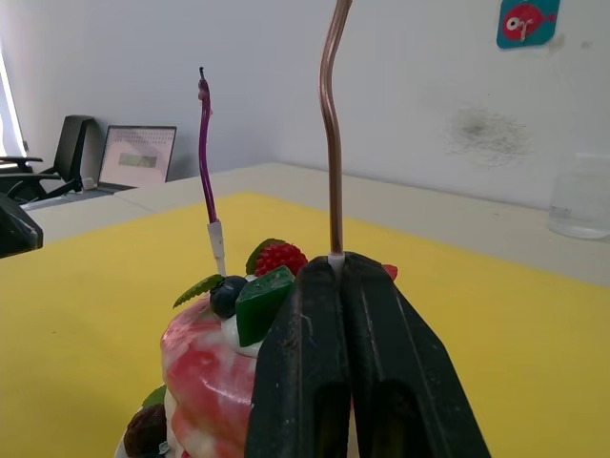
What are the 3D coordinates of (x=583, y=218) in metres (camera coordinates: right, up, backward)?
(0.356, 0.012, -0.473)

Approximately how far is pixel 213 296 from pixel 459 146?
0.600 metres

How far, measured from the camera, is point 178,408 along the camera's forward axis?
0.405 feet

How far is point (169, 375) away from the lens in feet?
0.402

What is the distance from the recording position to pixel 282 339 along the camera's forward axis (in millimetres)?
66

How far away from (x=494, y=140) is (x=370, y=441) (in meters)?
0.623

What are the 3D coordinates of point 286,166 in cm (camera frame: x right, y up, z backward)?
(-4.3, 14.1, -87.4)

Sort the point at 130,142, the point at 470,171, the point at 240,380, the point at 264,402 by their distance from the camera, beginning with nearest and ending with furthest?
the point at 264,402 < the point at 240,380 < the point at 470,171 < the point at 130,142

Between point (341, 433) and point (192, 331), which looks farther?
point (192, 331)

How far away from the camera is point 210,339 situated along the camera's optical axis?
11.8 centimetres

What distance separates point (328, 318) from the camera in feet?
0.225

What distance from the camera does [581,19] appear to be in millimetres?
478

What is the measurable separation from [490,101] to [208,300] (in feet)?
1.918

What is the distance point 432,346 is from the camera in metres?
0.065

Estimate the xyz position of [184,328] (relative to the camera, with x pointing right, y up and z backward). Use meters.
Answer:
(-0.041, -0.035, -0.129)

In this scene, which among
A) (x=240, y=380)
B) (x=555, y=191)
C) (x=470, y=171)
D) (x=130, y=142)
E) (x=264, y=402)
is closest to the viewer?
(x=264, y=402)

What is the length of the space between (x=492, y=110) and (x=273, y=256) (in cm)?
56.7

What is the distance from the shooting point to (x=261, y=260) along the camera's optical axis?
13.9 cm

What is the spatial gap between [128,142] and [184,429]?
130.9 centimetres

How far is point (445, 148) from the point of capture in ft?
2.104

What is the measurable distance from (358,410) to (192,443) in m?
0.080

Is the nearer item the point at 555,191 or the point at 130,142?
the point at 555,191
